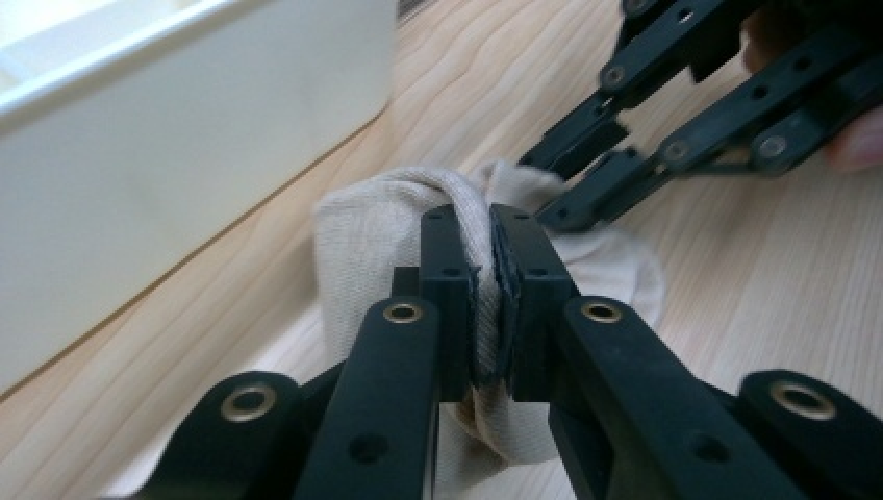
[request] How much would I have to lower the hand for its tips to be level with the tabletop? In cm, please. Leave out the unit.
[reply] 4.4
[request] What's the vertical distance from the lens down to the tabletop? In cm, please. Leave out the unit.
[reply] 14.0
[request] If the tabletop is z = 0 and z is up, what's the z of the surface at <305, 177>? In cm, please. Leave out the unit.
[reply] 0.0
